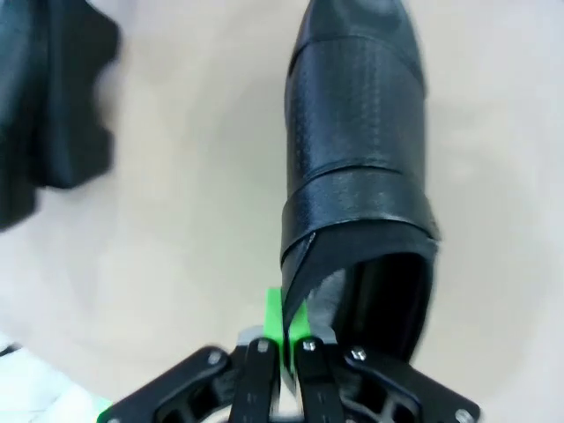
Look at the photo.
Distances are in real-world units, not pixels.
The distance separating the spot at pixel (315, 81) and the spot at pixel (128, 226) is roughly 11 inches.
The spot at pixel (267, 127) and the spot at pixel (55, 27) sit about 9 inches from each other.
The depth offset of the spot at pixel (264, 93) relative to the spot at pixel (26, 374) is -17 inches.
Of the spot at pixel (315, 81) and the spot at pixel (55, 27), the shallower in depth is the spot at pixel (315, 81).
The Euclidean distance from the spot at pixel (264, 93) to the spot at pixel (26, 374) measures 44 inches.
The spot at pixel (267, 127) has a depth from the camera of 10 inches.
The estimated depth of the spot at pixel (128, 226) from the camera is 13 inches.
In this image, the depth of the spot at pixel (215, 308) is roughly 12 inches.
